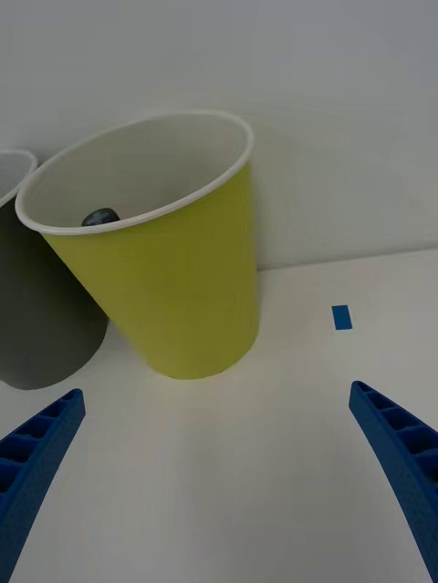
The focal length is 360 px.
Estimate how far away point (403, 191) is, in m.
0.42
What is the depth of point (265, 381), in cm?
39.2
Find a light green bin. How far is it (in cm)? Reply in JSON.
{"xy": [173, 272], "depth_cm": 28.1}
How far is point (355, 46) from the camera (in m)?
0.32
